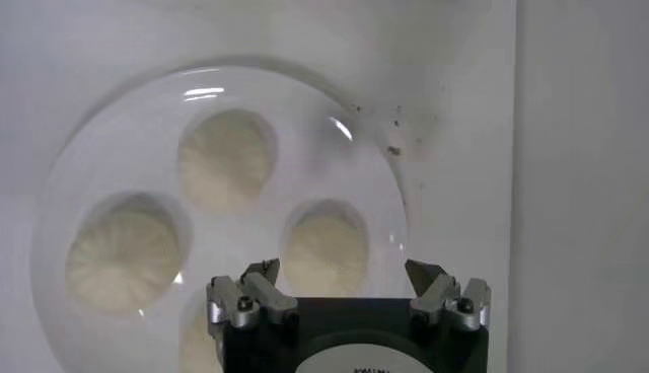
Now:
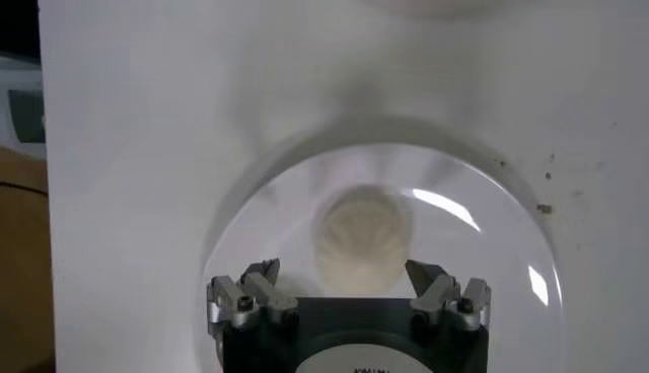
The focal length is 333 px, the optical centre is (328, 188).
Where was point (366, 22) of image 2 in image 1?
out of view
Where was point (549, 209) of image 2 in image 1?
[398, 151]
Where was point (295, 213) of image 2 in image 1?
[159, 131]
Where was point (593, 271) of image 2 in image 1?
[435, 209]
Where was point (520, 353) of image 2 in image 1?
[375, 282]
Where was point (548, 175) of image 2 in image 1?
[396, 123]
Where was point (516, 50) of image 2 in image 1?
[369, 17]
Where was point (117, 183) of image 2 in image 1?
out of view
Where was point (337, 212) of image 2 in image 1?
[202, 135]
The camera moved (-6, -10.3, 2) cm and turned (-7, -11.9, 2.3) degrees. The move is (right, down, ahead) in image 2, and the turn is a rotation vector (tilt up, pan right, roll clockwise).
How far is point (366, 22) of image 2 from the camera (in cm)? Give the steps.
Same point in image 1: out of view, so can't triangulate
Depth by eye ≈ 28.3 cm
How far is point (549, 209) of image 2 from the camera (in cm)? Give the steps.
Same point in image 1: (398, 151)
Lens distortion: small
Without the rotation = (398, 151) rotated by (7, 11.9, -2.3) degrees = (475, 100)
Disparity in y = 100 − 209 = -109 px
Pixels from centre = 100 − 188 = -88 px
Depth = (focal length × move down − pixels from centre × move ahead) / disparity = (333 × (-10.3) − (-88) × 2) / (-109) = (-3429.9 − (-176)) / (-109) = -3253.9 / (-109) = 29.9 cm
